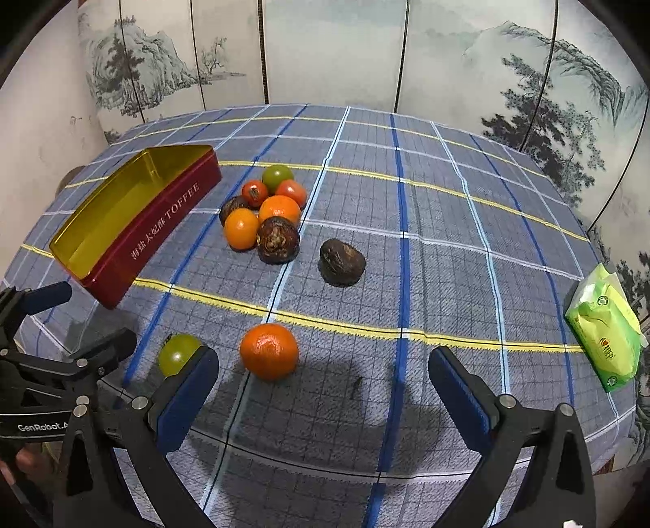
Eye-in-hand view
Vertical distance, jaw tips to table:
0.049 m
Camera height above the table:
0.175 m
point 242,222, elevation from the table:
0.028 m
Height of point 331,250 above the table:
0.031 m
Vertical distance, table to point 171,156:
0.037 m
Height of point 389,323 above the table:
0.000 m
